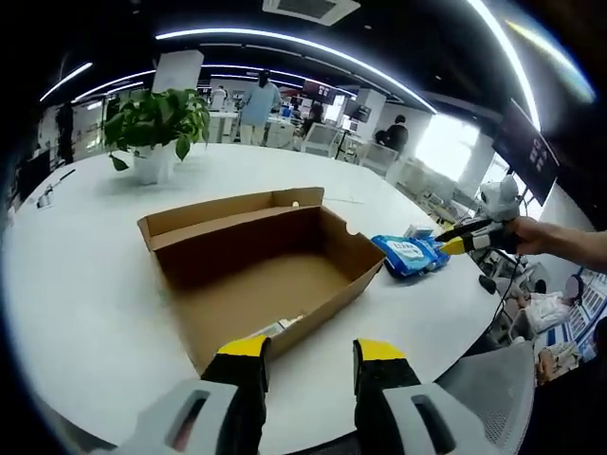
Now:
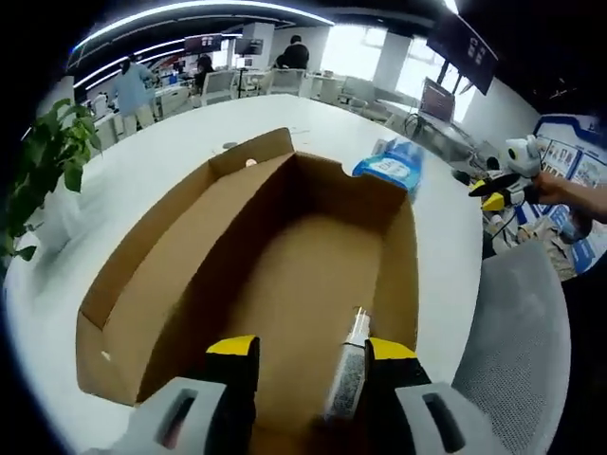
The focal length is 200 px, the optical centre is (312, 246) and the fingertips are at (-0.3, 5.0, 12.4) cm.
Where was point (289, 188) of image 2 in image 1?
[308, 229]
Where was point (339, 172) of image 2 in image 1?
[342, 228]
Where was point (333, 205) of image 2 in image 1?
[330, 252]
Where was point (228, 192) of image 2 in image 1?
[265, 212]
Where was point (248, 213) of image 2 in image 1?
[262, 226]
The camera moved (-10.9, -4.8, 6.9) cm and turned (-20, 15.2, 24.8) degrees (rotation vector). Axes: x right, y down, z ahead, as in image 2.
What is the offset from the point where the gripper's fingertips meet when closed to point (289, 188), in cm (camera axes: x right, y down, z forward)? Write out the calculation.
In image 1: (308, 229)
Lens distortion: small
Corrected for the turn = (308, 229) rotated by (20, -15.2, -24.8) degrees = (227, 169)
Parallax in x = 227 - 289 = -62 px
Pixels from centre = 227 - 312 = -85 px
Depth = (focal length * move right - pixels from centre * move ahead) / parallax = (200 * (-10.9) - (-85) * 6.9) / (-62) = (-2180 - (-586.5)) / (-62) = -1593.5 / (-62) = 25.7 cm
Right of the camera ~ -3.0 cm
Down from the camera ~ -7.8 cm
From the fingertips = (right, down, depth) - fingertips = (-3.0, -7.8, 25.7) - (-0.3, 5.0, 12.4) = (-2.7, -12.8, 13.3) cm
Between the fingers? no
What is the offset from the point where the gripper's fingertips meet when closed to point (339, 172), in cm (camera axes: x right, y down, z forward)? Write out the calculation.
In image 1: (342, 228)
Lens distortion: small
Corrected for the turn = (342, 228) rotated by (20, -15.2, -24.8) degrees = (262, 153)
Parallax in x = 262 - 339 = -77 px
Pixels from centre = 262 - 312 = -50 px
Depth = (focal length * move right - pixels from centre * move ahead) / parallax = (200 * (-10.9) - (-50) * 6.9) / (-77) = (-2180 - (-345)) / (-77) = -1835 / (-77) = 23.8 cm
Right of the camera ~ 3.4 cm
Down from the camera ~ -9.5 cm
From the fingertips = (right, down, depth) - fingertips = (3.4, -9.5, 23.8) - (-0.3, 5.0, 12.4) = (3.7, -14.5, 11.4) cm
Between the fingers? no
